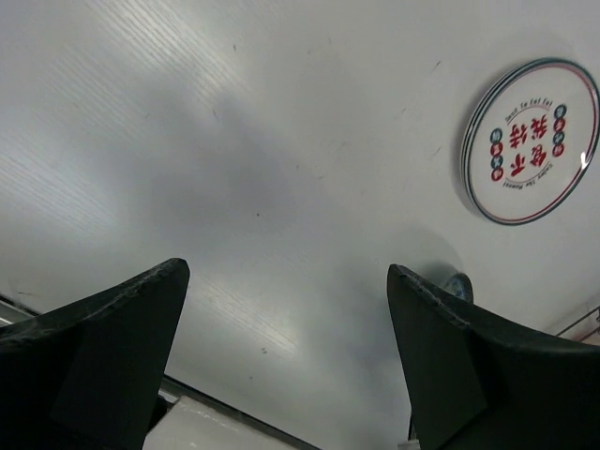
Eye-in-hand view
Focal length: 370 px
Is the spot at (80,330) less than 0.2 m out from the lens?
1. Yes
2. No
1
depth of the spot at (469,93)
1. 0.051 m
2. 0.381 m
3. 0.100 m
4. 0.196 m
2
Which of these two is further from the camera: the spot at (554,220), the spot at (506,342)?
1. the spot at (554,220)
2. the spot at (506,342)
1
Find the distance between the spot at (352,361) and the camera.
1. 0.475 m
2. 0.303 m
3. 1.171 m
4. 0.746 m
1
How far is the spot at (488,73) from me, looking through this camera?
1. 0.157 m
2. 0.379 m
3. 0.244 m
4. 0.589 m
2
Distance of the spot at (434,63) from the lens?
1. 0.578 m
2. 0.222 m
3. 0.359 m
3
